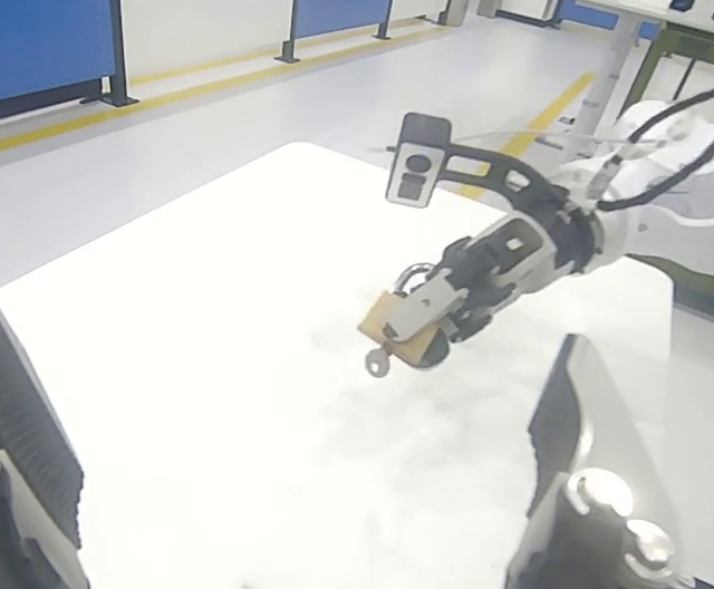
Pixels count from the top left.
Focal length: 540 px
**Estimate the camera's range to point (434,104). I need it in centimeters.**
338.1 centimeters

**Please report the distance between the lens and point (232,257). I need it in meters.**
0.586 meters

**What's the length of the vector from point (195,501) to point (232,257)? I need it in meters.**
0.301 meters

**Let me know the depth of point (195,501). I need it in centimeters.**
34.9 centimeters

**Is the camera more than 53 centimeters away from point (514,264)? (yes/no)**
no

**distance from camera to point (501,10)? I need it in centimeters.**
536.7 centimeters

